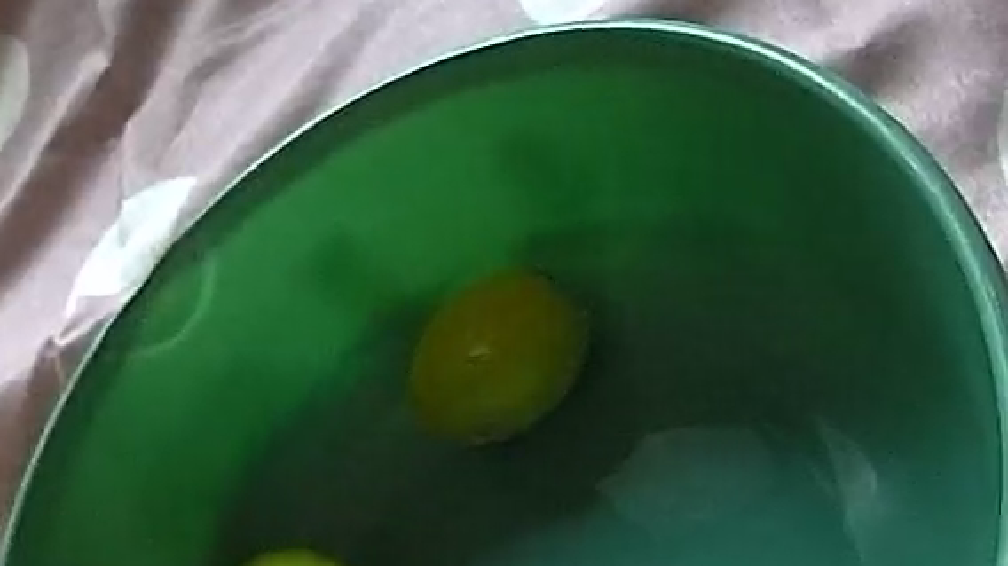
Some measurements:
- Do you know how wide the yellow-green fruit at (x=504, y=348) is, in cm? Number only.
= 4.5
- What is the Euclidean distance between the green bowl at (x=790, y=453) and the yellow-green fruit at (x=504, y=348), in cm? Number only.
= 6.7
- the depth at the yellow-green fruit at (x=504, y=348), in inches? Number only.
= 9.6
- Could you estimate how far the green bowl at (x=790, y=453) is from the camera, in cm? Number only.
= 21.6
